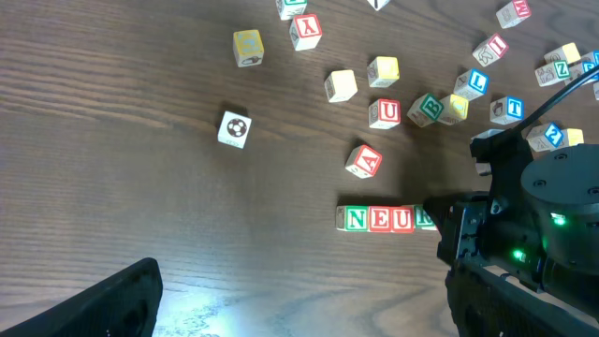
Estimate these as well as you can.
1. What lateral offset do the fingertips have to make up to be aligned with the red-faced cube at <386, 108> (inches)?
4.2 right
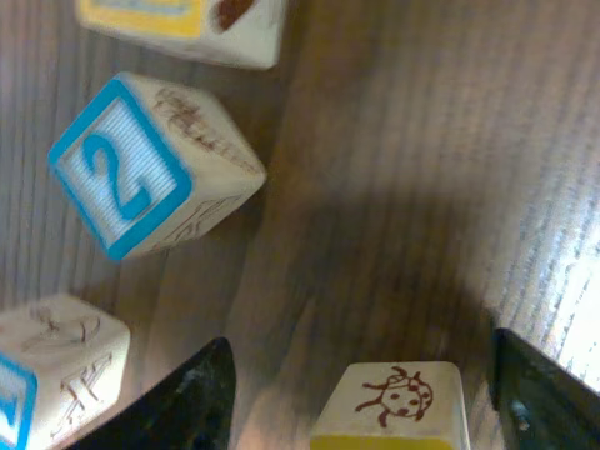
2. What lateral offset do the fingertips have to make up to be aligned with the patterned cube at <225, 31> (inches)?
1.1 left
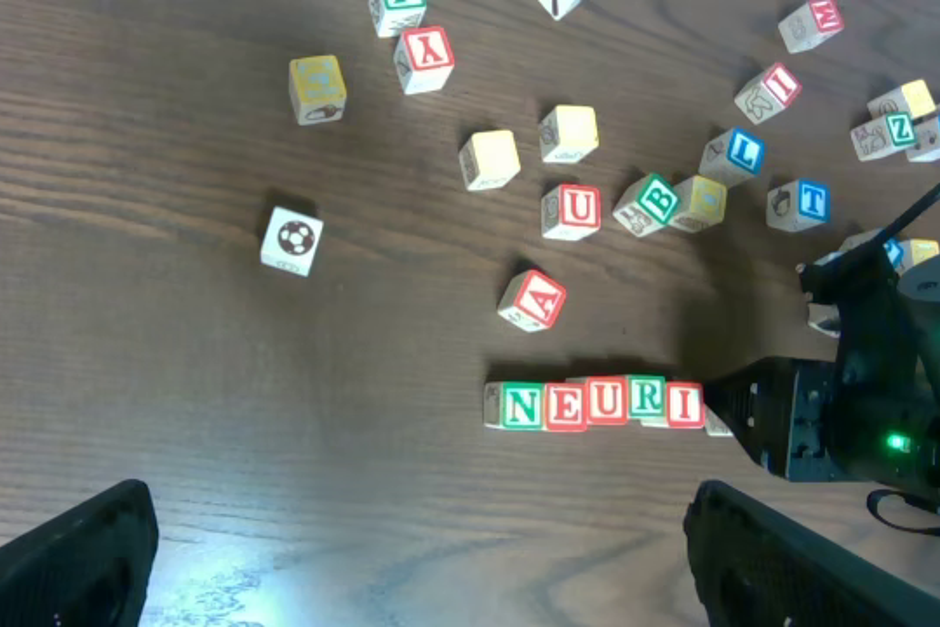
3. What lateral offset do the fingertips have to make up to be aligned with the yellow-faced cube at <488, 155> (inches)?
1.9 right
